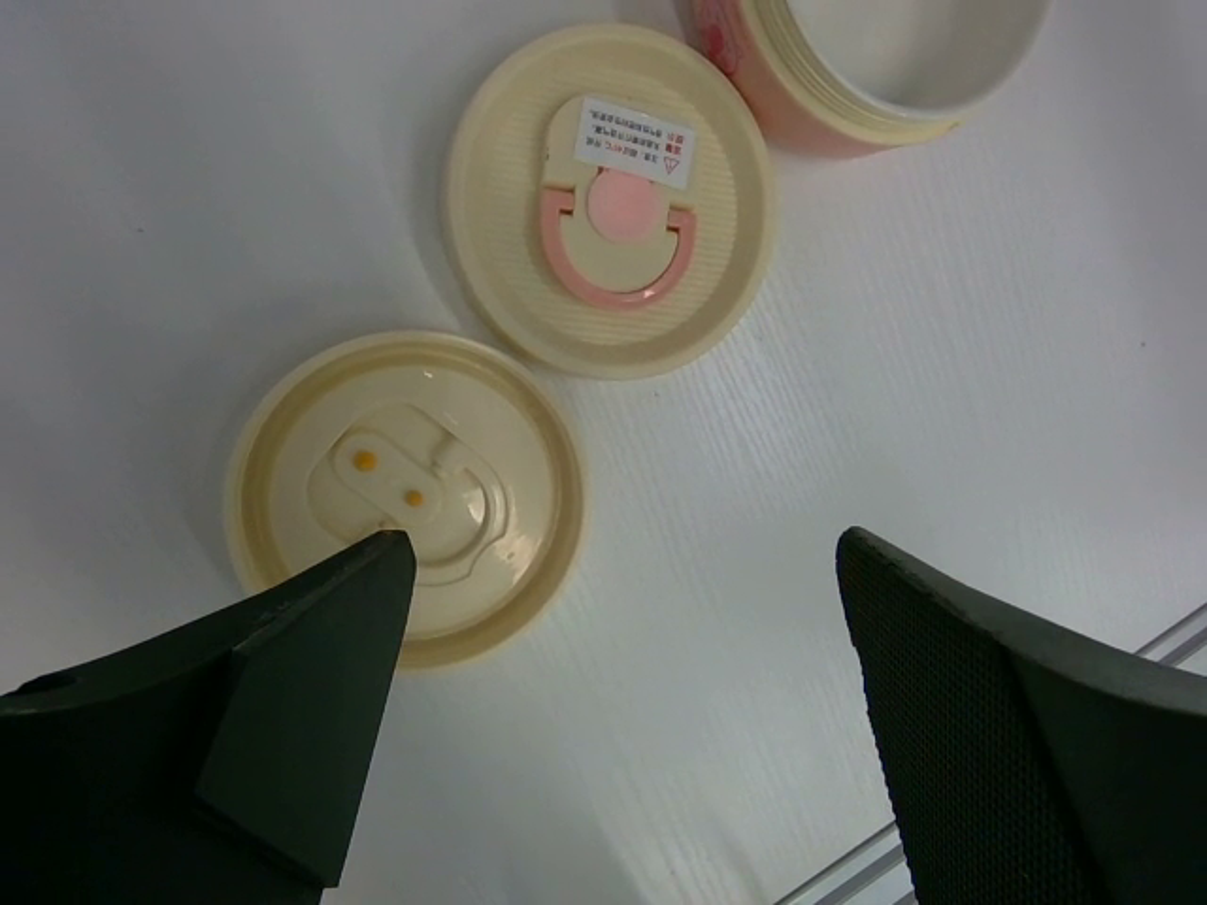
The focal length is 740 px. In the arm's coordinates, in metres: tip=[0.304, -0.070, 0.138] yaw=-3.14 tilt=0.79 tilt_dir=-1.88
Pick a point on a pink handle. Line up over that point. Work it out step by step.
Pink handle: pixel (555, 198)
Going straight down, the gripper lands at: (524, 468)
Error right in the picture: about 0.010 m
Error up in the picture: about 0.090 m
Picture right, in the arm's axes = (cos(yaw), sin(yaw)) = (cos(-3.14), sin(-3.14)) = (-1.000, -0.002)
Picture up, in the arm's axes = (-sin(yaw), cos(yaw)) = (0.002, -1.000)
Move = error right * picture right + error up * picture up = 0.010 * (-1.000, -0.002) + 0.090 * (0.002, -1.000) = (-0.010, -0.090) m
Goal = tip + move = (0.304, -0.070) + (-0.010, -0.090) = (0.294, -0.160) m
Length of the move = sqrt((-0.010)^2 + (-0.090)^2) = 0.091 m
Already lined up (within 0.02 m)? 0.091 >= 0.02, so no
